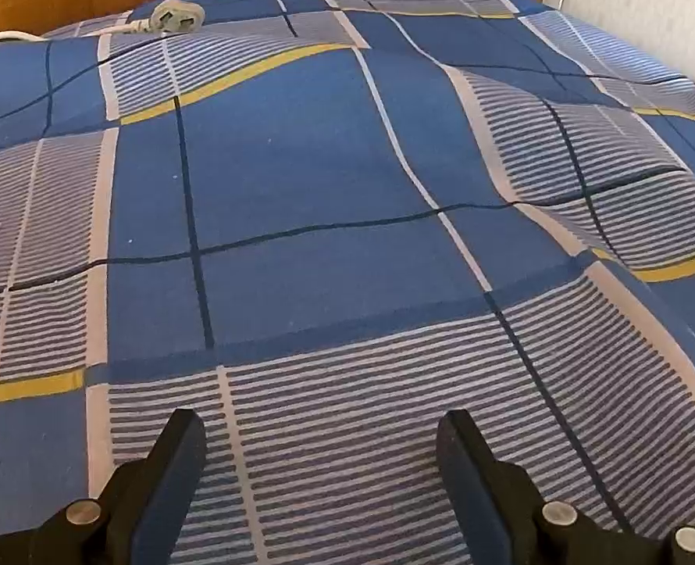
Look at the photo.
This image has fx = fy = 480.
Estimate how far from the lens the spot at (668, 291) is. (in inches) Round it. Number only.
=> 7
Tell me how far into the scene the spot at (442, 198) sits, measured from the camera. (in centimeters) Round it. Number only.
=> 20
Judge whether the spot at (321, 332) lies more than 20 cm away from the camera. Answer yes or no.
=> no
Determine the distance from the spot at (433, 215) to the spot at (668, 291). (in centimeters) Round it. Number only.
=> 11
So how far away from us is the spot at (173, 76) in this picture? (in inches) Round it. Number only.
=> 9
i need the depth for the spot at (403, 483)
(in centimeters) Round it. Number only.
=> 12
